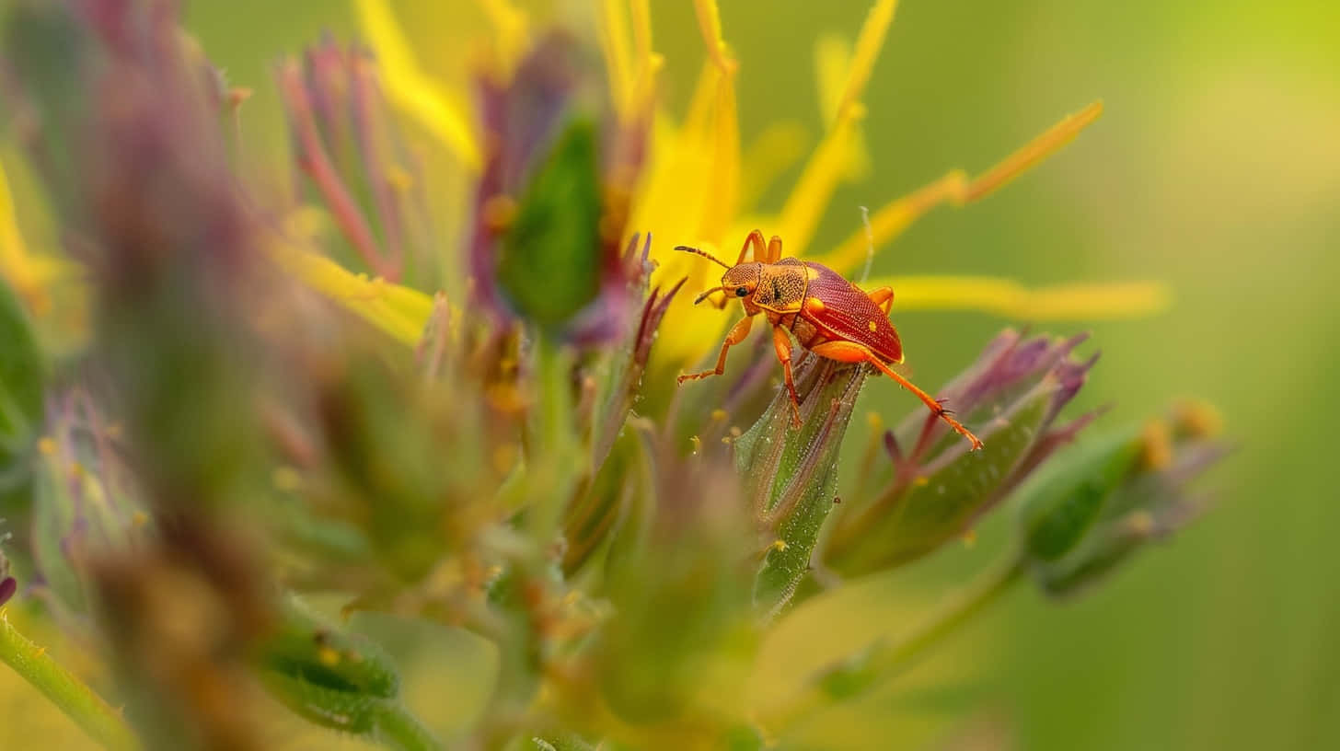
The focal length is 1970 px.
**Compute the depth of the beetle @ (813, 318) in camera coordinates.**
0.065 metres

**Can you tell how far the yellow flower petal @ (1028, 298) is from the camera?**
0.077 metres

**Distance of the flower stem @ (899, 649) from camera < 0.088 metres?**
yes

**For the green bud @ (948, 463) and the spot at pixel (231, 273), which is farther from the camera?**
the green bud @ (948, 463)

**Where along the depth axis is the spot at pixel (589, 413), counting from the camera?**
0.056 metres

